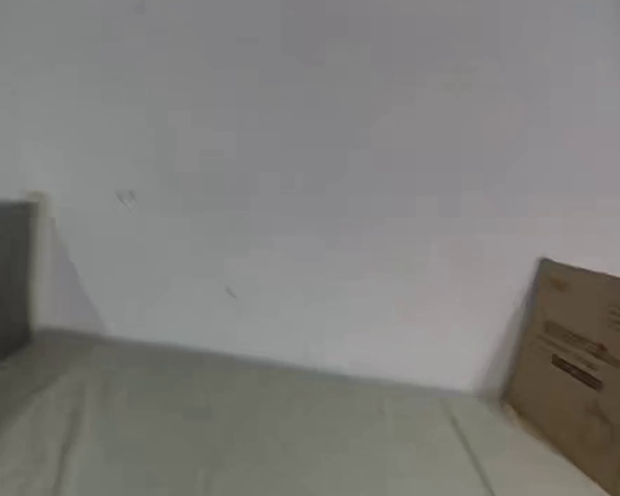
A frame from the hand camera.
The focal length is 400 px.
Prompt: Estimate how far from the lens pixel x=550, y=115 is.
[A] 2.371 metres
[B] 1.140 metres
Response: B

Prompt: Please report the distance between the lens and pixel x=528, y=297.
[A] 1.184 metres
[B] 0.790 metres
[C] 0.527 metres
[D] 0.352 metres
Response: A

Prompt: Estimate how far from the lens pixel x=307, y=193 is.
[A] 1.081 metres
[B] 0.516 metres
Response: A

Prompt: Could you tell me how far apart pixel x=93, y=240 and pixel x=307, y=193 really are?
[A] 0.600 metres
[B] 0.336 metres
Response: A

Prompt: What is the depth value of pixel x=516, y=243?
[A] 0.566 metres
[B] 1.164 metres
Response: B

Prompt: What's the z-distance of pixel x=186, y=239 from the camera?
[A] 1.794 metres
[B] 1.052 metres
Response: B

